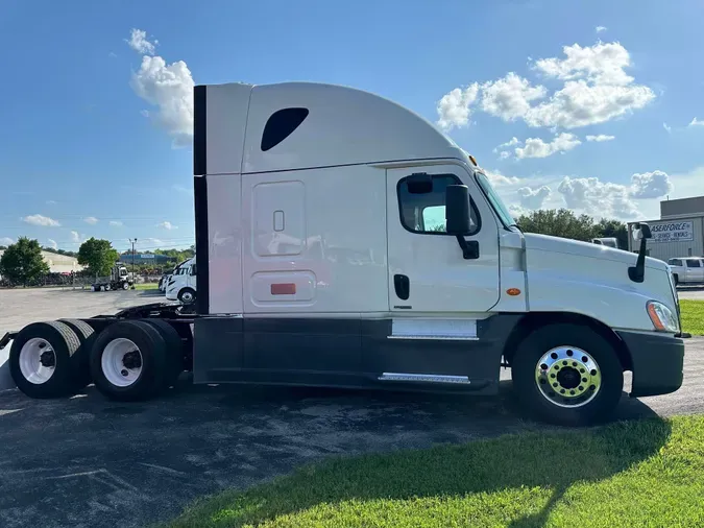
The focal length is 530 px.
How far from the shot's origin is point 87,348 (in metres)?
7.13

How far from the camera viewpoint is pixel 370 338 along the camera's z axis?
228 inches

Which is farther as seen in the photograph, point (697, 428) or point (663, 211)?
point (663, 211)

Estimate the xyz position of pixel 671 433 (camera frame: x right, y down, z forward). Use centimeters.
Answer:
(290, 154, 481)

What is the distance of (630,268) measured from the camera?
211 inches

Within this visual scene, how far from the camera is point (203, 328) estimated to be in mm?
6223

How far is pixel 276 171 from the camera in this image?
6.07 meters

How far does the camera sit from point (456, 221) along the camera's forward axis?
5297 mm

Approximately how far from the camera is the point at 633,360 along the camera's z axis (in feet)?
17.2

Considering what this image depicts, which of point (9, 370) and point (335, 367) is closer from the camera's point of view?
point (335, 367)

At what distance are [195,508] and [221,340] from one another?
271 cm

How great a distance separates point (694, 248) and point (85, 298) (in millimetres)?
43920

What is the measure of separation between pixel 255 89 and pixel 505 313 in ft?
12.5

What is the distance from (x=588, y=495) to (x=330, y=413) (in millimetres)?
3070

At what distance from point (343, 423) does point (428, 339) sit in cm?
127

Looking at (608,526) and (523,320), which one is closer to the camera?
(608,526)

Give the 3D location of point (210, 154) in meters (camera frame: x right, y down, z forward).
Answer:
(-1.67, -1.28, 6.24)

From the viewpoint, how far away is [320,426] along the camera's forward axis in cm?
557

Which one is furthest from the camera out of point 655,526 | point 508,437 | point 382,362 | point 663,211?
point 663,211

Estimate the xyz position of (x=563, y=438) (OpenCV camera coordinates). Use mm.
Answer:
(1894, 1563, 4738)

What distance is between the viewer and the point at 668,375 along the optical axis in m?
5.21

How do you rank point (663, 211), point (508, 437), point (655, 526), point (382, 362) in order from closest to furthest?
point (655, 526)
point (508, 437)
point (382, 362)
point (663, 211)

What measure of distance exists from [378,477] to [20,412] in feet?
15.9
